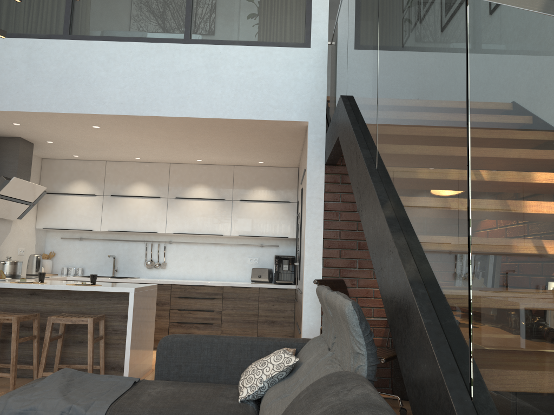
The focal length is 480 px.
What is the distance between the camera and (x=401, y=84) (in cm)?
176

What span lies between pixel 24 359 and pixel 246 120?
2.95m

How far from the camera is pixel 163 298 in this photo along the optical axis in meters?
5.96

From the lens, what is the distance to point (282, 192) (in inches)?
251

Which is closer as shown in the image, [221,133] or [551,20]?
[551,20]

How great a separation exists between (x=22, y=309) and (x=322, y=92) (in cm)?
338

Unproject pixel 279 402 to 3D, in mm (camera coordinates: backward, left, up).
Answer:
(-2115, -13, -860)

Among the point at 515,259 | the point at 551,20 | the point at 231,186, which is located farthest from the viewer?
the point at 231,186

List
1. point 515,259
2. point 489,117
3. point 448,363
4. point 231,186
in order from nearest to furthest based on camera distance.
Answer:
point 515,259
point 489,117
point 448,363
point 231,186

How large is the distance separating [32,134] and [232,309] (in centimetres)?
304

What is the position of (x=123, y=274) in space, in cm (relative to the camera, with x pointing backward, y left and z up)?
(-658, 210, -92)

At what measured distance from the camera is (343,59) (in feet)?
11.6

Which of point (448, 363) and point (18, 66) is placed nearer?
point (448, 363)

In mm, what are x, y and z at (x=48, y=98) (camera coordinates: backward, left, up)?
(-4387, 2090, 997)

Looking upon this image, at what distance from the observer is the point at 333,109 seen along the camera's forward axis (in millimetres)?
4149

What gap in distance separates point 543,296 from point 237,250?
5.93 m

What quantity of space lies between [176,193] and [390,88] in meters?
4.81

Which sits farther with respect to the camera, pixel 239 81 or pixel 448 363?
pixel 239 81

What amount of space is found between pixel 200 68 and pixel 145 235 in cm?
299

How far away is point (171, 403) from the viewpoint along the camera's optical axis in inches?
91.5

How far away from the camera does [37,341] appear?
414 cm

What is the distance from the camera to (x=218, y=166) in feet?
21.1

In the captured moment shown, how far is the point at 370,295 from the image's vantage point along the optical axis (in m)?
4.17
